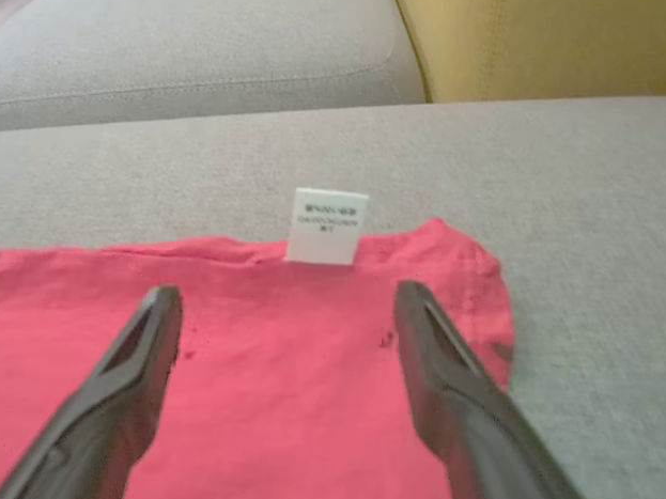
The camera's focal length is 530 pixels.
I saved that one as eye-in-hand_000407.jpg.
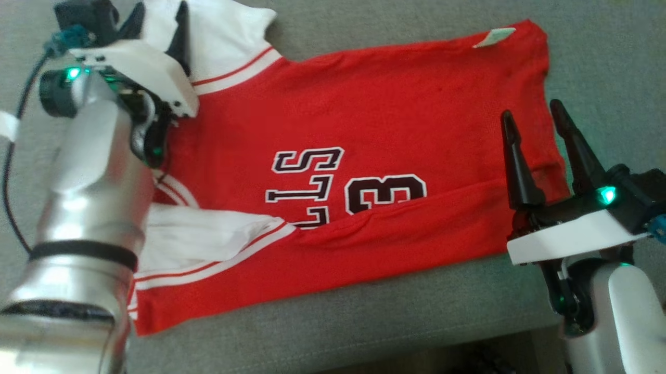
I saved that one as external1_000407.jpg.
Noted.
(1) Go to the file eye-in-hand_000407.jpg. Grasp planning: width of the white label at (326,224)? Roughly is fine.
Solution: 3 centimetres
